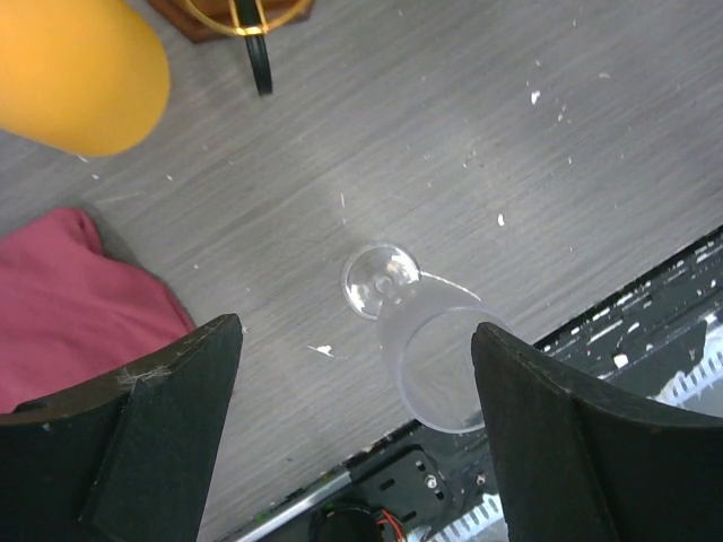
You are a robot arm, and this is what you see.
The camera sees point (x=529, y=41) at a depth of 365mm.
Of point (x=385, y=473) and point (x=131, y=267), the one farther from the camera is point (x=385, y=473).
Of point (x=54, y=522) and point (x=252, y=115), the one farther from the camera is point (x=252, y=115).
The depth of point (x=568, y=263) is 399mm.
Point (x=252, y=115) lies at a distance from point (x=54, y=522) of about 331mm.
